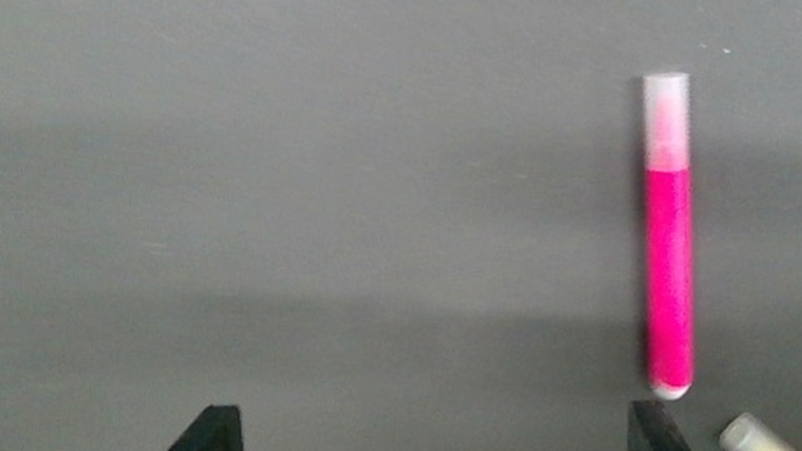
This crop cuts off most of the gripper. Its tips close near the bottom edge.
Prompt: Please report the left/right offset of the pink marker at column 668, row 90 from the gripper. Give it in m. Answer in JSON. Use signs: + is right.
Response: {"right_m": 0.081}

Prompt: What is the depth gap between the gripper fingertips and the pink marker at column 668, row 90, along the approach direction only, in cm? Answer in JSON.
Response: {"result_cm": 9.9}

